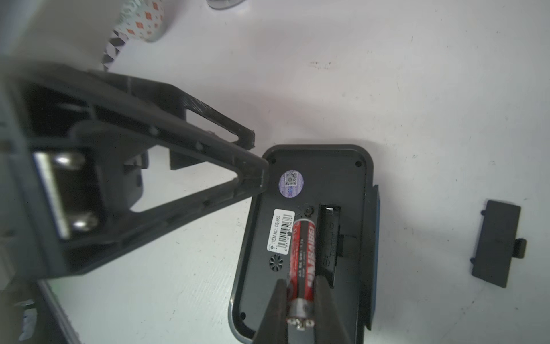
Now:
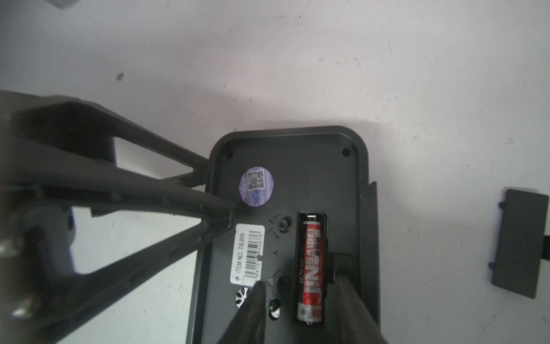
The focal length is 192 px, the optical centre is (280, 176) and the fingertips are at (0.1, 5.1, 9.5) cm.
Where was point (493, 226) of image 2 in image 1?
[475, 229]
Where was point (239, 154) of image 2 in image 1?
[280, 161]
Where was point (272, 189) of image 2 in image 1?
[302, 186]
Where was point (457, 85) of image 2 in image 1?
[450, 118]
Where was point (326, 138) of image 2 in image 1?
[344, 153]
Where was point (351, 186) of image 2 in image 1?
[359, 188]
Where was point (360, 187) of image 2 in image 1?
[366, 188]
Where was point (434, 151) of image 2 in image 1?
[429, 167]
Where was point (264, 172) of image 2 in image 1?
[297, 174]
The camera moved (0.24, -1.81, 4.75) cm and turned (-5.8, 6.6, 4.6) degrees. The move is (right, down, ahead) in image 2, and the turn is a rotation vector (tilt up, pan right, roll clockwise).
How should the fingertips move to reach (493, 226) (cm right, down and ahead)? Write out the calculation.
In image 1: (475, 229)
Lens distortion: small
With the camera's turn undone = (475, 229) rotated by (5.8, -6.6, -4.6) degrees = (434, 191)
Disparity in x = 434 - 493 = -59 px
Pixels from centre = 434 - 280 = 154 px
Depth = (focal length · move right - pixels from centre · move ahead) / disparity = (192 · 0.24 - 154 · 4.75) / (-59) = (46.08 - 731.5) / (-59) = -685.42 / (-59) = 11.6 cm
Right of the camera ≈ 12.9 cm
Down from the camera ≈ 2.8 cm
From the fingertips = (right, down, depth) - fingertips = (12.9, 2.8, 11.6) - (0.1, 5.1, 9.5) = (12.8, -2.3, 2.1) cm
If I closed now, would that point be between the fingertips? no
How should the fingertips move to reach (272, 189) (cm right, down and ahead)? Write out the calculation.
In image 1: (302, 186)
Lens distortion: small
With the camera's turn undone = (302, 186) rotated by (5.8, -6.6, -4.6) degrees = (280, 166)
Disparity in y = 166 - 189 = -23 px
Pixels from centre = 166 - 176 = -10 px
Depth = (focal length · move down - pixels from centre · move ahead) / disparity = (192 · (-1.81) - (-10) · 4.75) / (-23) = (-347.52 - (-47.5)) / (-23) = -300.02 / (-23) = 13.0 cm
Right of the camera = (x - centre x) · depth / focal length = (272 - 280) · 13.0 / 192 = -0.5 cm
Down from the camera = (y - centre y) · depth / focal length = (189 - 176) · 13.0 / 192 = 0.9 cm
From the fingertips = (right, down, depth) - fingertips = (-0.5, 0.9, 13.0) - (0.1, 5.1, 9.5) = (-0.6, -4.2, 3.5) cm
If I closed now, would that point be between the fingertips? no
